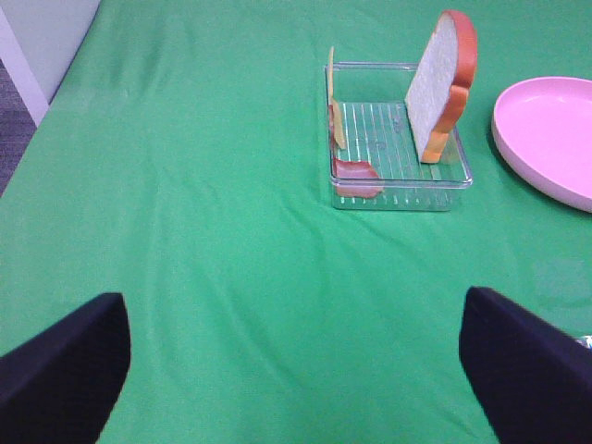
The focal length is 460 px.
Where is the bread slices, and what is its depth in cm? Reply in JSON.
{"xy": [435, 88], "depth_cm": 47.3}
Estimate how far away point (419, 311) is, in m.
0.394
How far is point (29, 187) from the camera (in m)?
0.470
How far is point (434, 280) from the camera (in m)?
0.414
